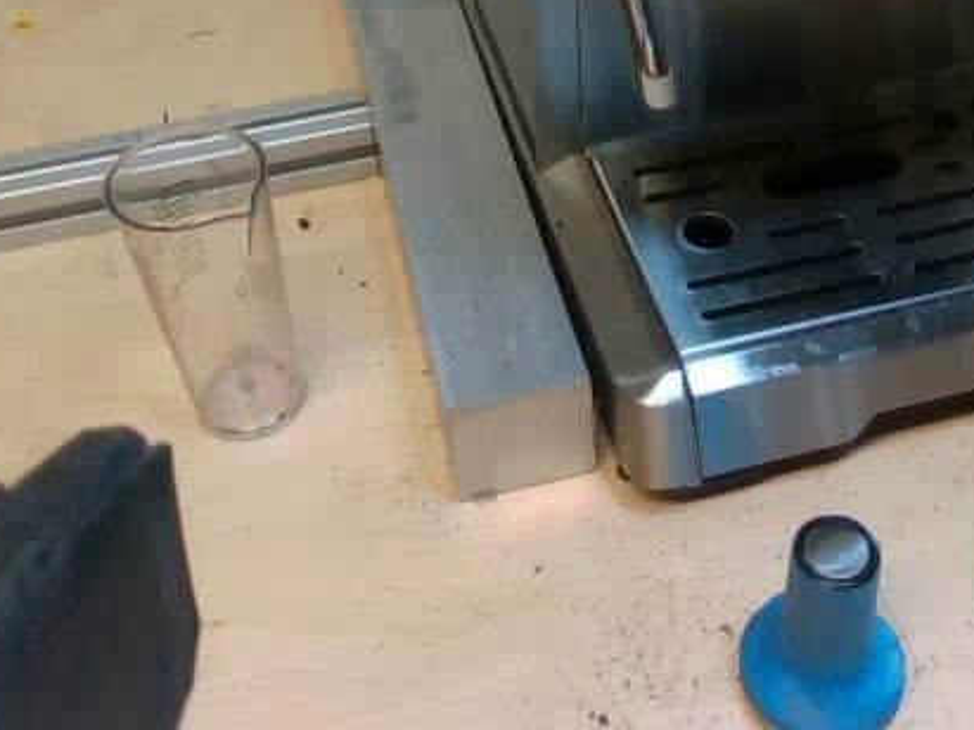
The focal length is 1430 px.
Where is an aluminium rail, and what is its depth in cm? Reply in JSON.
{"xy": [39, 190], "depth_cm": 59.8}
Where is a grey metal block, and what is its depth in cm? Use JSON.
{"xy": [441, 186], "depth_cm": 55.3}
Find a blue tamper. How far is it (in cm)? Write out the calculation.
Location: (825, 636)
Edge pixels: (747, 622), (892, 622)
Size in pixels = 892 - 747 = 145 px
True size ≈ 4.4 cm
Distance from the camera = focal length × true size / size in pixels = 1430 × 4.4 / 145 = 43.4 cm
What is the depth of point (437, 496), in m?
0.507
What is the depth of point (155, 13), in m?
0.735
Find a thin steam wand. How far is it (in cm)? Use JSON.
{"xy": [631, 8], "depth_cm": 51.6}
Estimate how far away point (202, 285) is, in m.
0.467
